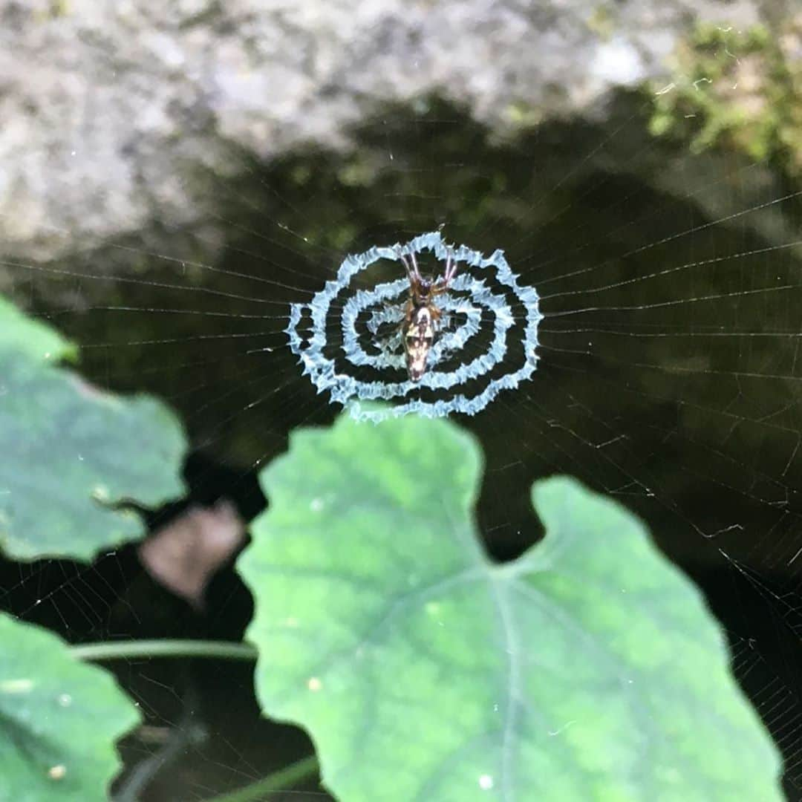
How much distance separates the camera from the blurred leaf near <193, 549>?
approximately 12.5 centimetres
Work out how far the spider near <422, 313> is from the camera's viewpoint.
approximately 11.7 centimetres
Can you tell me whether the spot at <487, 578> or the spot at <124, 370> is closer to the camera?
the spot at <487, 578>
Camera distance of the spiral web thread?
approximately 12.2 centimetres
